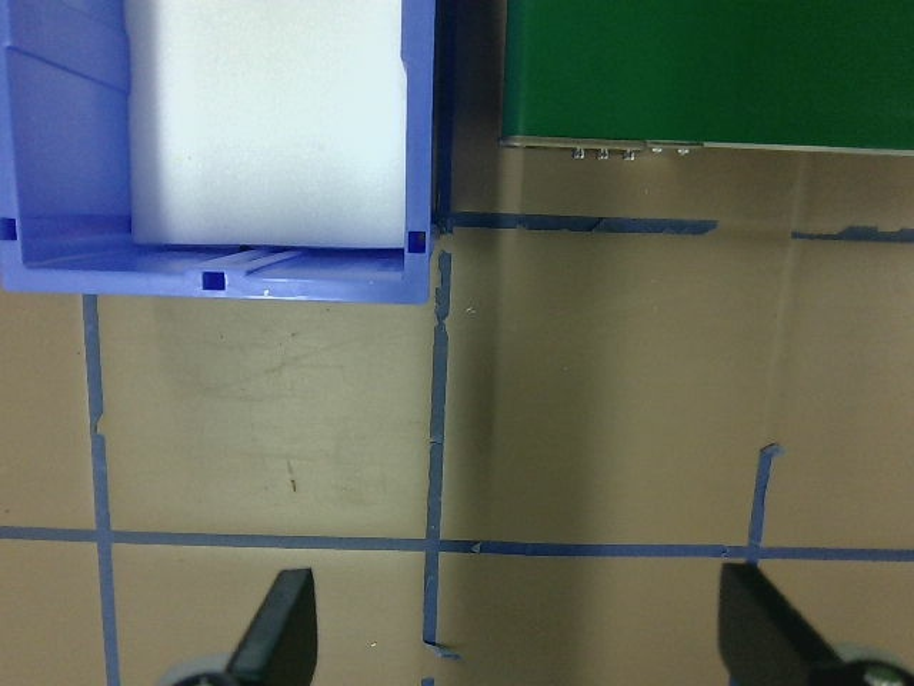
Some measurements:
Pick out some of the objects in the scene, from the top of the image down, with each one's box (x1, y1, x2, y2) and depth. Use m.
blue plastic bin: [0, 0, 436, 303], 0.340 m
green box: [503, 0, 914, 151], 0.357 m

